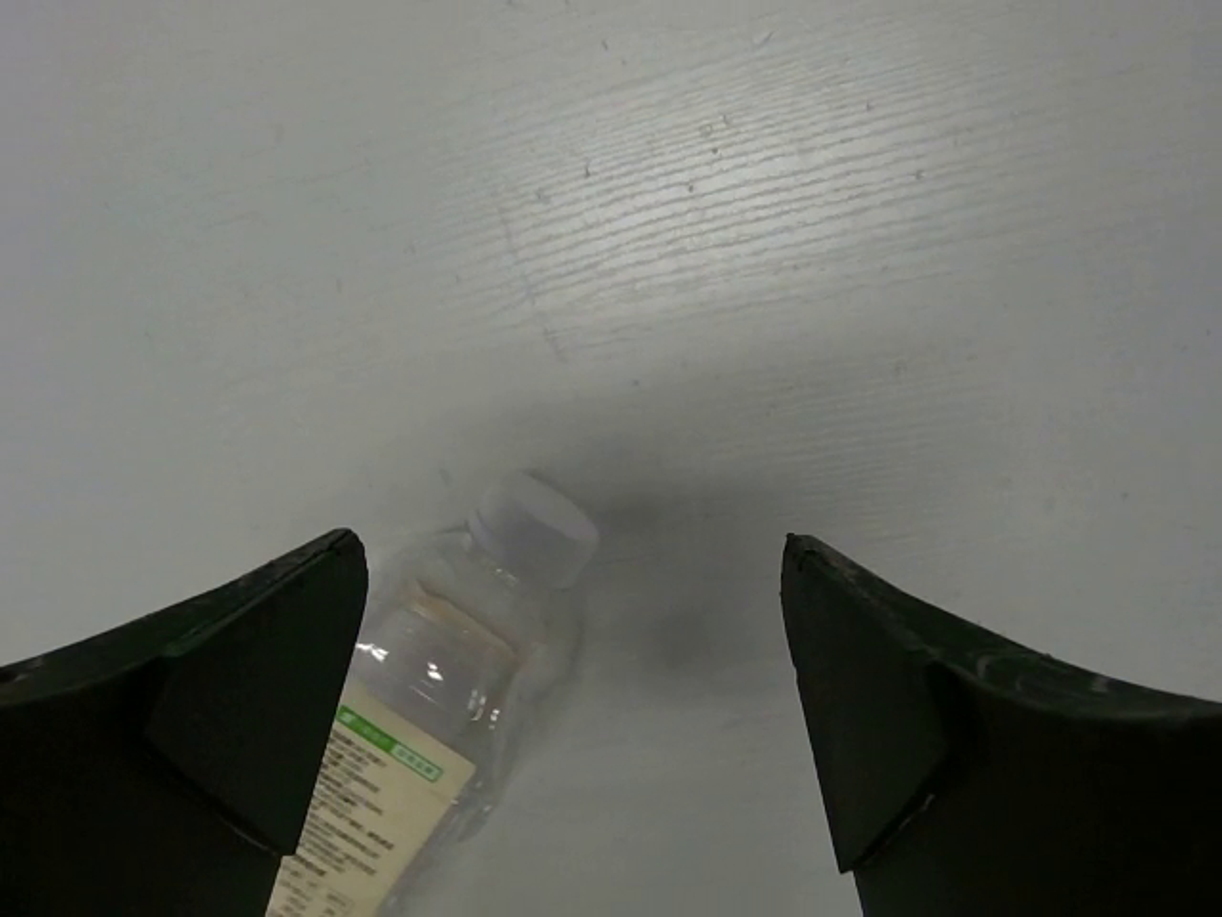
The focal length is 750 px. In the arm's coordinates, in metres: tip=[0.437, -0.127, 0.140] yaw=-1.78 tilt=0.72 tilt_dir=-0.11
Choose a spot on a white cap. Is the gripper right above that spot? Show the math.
White cap: at (524, 524)
Spot straight below the gripper: (615, 454)
Gap right in the picture: about -0.034 m
Gap up in the picture: about -0.027 m
Picture right, in the arm's axes = (cos(yaw), sin(yaw)) = (cos(-1.78), sin(-1.78)) = (-0.208, -0.978)
Picture up, in the arm's axes = (-sin(yaw), cos(yaw)) = (0.978, -0.208)
Move = gap right * picture right + gap up * picture up = -0.034 * (-0.208, -0.978) + (-0.027) * (0.978, -0.208) = (-0.019, 0.039) m
New position = tip + move = (0.437, -0.127) + (-0.019, 0.039) = (0.418, -0.088) m
Distance to move = sqrt((-0.019)^2 + 0.039^2) = 0.043 m
Lined up (within 0.02 m)? 0.043 >= 0.02, so no
